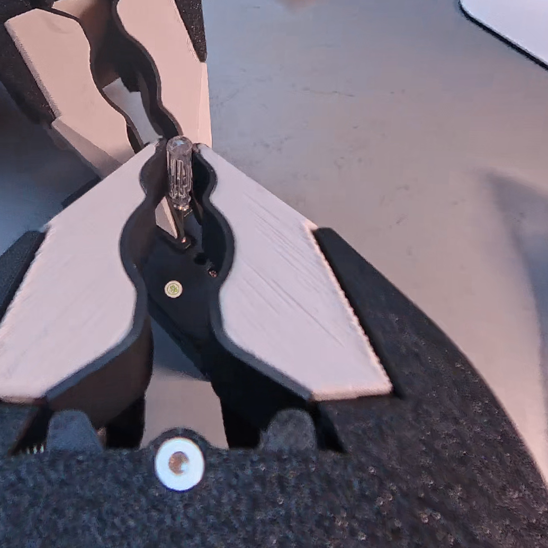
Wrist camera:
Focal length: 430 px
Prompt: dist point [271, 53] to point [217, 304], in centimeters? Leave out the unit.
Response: 25.8

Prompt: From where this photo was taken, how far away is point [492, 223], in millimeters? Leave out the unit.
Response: 246

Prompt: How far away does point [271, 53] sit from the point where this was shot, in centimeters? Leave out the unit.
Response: 28.1

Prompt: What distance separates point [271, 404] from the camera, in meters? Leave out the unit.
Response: 0.075

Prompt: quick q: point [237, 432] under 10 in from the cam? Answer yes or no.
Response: Yes

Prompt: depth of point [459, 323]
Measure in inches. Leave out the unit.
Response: 8.7

